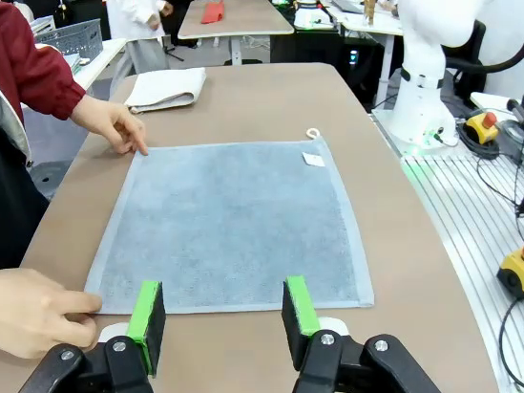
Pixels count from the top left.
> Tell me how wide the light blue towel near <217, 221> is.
~35.2cm
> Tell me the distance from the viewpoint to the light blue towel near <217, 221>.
~47.4cm
